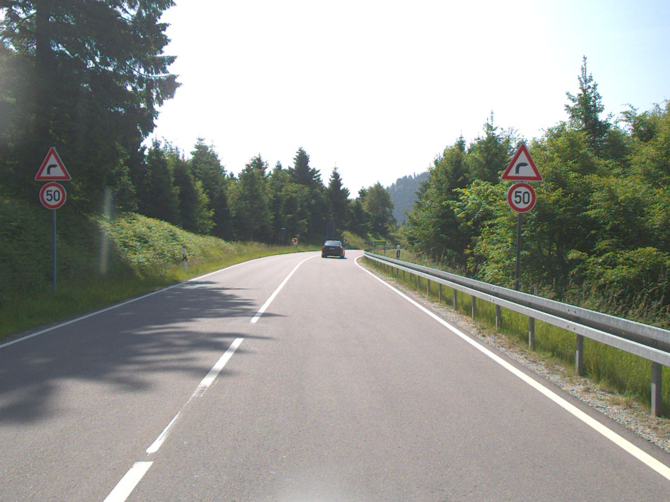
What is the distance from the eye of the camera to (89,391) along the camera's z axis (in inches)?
284

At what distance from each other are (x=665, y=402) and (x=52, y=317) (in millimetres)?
11290

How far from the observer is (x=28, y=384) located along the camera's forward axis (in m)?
7.74

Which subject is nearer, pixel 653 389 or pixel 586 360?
pixel 653 389

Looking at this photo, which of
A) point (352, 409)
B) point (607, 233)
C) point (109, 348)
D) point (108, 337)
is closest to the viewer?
point (352, 409)

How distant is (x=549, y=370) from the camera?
8.57 m

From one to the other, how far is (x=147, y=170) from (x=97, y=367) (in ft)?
154

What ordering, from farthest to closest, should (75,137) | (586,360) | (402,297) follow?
1. (75,137)
2. (402,297)
3. (586,360)

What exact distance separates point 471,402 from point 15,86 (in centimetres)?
2486

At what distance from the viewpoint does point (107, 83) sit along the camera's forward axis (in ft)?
95.2

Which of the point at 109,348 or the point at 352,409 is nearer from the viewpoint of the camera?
the point at 352,409

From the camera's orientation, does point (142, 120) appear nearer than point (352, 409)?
No

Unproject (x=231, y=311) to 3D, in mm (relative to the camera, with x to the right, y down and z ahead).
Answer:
(-2115, 1181, 14653)

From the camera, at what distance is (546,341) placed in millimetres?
10465

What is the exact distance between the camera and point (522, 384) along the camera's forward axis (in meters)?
7.55

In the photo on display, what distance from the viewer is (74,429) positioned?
5.75 m

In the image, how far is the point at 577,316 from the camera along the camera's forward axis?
893cm

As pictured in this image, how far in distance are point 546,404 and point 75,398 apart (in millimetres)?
4458

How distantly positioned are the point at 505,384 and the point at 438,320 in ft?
19.5

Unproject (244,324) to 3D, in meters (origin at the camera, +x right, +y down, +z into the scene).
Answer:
(-1.57, 1.21, 12.33)

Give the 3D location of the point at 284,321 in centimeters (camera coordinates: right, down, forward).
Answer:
(-92, 120, 1289)

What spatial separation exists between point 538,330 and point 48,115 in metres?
21.9

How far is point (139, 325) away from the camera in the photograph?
12.6 metres
